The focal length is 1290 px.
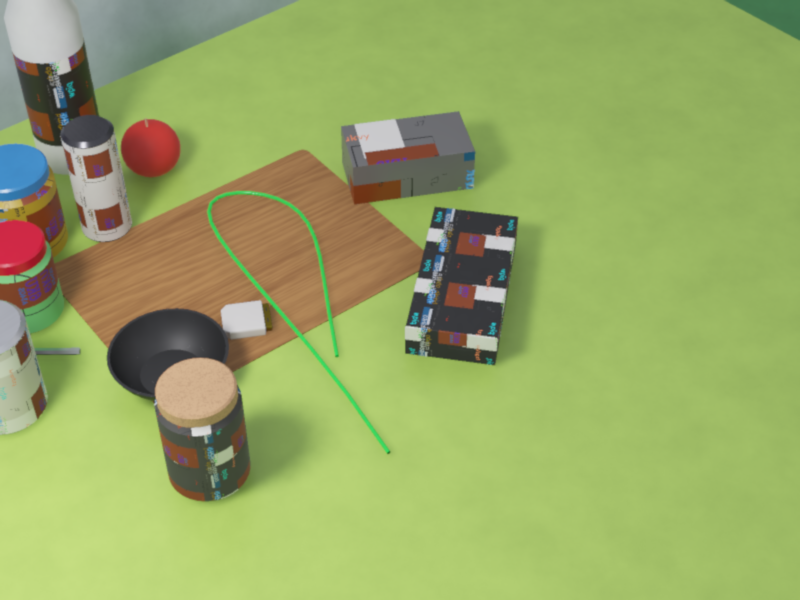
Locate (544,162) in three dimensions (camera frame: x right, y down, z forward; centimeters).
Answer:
(16.5, -15.7, 147.6)

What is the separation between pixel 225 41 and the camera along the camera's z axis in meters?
1.647

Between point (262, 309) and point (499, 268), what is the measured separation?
0.240m

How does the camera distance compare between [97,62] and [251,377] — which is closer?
[251,377]

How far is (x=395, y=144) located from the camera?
1409 mm

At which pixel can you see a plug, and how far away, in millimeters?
(246, 319), 1279 millimeters

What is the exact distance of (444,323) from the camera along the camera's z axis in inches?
48.85

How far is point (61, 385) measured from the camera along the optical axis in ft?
4.053

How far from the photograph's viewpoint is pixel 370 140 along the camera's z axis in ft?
4.640

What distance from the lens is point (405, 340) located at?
1251mm

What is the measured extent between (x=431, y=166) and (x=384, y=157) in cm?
5.3

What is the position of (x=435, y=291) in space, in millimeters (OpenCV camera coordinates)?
(35, -8, 1272)

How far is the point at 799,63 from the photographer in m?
1.616

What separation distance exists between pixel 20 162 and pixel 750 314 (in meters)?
0.753

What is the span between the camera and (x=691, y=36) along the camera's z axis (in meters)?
1.658

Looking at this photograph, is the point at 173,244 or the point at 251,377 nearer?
the point at 251,377

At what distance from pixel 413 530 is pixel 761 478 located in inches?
12.51

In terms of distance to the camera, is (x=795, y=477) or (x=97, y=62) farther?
(x=97, y=62)
